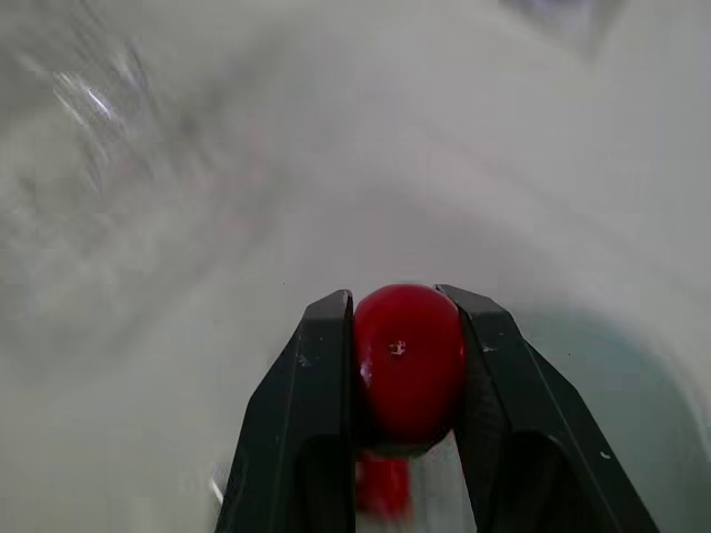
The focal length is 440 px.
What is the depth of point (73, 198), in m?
0.244
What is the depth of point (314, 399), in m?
0.061
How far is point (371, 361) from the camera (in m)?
0.072
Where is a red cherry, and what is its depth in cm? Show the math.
Pixel: (406, 324)
Edge pixels: (403, 284), (418, 443)
Size in the image = sqrt((418 - 403)^2 + (443 - 284)^2) = 160 px
Actual size: about 2.8 cm
Depth = focal length * actual size / size in the image = 440 * 2.8 / 160 = 7.7 cm
